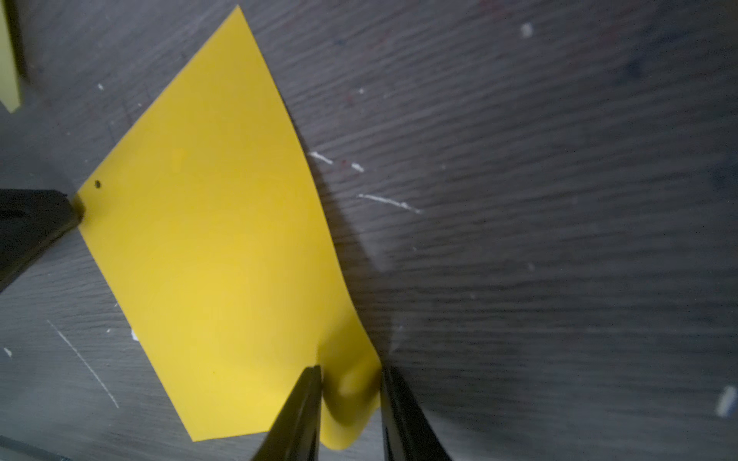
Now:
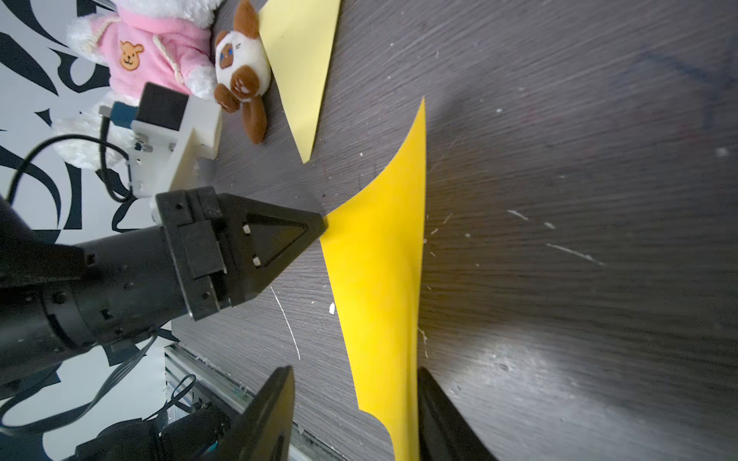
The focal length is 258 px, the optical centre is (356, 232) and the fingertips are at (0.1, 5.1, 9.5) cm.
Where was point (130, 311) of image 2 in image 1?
out of view
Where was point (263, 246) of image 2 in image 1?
out of view
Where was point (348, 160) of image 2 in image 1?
[84, 100]
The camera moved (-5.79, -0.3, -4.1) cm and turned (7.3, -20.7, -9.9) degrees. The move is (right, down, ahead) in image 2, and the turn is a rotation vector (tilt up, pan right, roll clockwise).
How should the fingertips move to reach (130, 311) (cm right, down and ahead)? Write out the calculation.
In image 1: out of view, so can't triangulate
Depth by eye: about 13.6 cm
Right of the camera: about -11.9 cm
Down from the camera: about 3.9 cm
Offset = (right, down, depth) - fingertips = (-11.9, 3.9, 13.6) - (0.1, 5.1, 9.5) = (-12.0, -1.2, 4.1) cm
Would closing now pinch that exact spot? no
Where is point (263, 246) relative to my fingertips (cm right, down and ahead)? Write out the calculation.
In image 1: out of view, so can't triangulate
Depth by eye: about 17.8 cm
Right of the camera = (x - centre x) * depth / focal length = (263 - 356) * 17.8 / 258 = -6.4 cm
Down from the camera = (y - centre y) * depth / focal length = (246 - 232) * 17.8 / 258 = 1.0 cm
Offset = (right, down, depth) - fingertips = (-6.4, 1.0, 17.8) - (0.1, 5.1, 9.5) = (-6.5, -4.1, 8.3) cm
Would closing now pinch that exact spot? no
